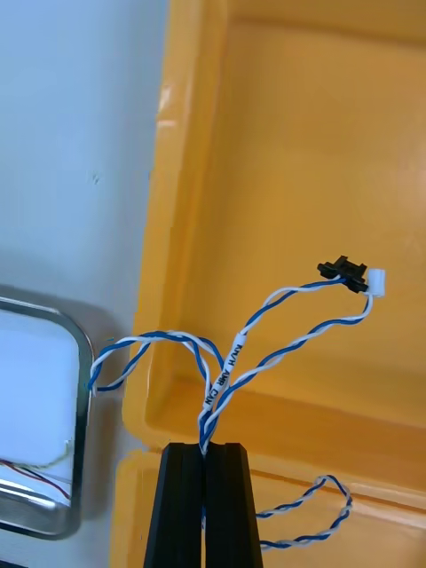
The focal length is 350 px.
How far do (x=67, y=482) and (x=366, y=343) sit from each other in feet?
1.06

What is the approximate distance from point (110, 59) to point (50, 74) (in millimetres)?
46

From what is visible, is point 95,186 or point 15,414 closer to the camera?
point 95,186

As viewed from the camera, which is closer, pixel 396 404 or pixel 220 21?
pixel 220 21

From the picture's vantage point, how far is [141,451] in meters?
0.26

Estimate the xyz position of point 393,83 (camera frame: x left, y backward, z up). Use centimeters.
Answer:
(-12.0, -22.1, 12.7)

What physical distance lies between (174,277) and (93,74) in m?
0.15

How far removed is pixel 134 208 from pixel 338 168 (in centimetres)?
14.9

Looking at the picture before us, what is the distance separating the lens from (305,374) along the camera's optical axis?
28.9cm

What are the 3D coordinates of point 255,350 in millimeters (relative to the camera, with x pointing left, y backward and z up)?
(-41, -288, -54)

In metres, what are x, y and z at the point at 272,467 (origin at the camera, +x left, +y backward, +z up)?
(-0.047, -0.243, -0.128)

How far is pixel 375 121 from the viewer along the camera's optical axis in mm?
228

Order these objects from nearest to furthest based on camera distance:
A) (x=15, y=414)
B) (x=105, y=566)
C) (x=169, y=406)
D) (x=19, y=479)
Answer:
(x=169, y=406) → (x=15, y=414) → (x=19, y=479) → (x=105, y=566)

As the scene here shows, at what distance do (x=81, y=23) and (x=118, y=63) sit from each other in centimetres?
3.4

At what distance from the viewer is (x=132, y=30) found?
0.755ft

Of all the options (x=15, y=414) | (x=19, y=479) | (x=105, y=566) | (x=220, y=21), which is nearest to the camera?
(x=220, y=21)

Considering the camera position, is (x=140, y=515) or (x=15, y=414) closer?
(x=140, y=515)

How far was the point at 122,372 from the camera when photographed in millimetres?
305

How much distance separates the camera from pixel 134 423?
24.3 centimetres

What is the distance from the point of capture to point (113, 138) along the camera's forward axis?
253 millimetres

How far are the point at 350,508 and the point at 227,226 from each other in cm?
22.0

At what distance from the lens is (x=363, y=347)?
276 mm

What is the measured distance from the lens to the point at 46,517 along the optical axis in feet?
1.16
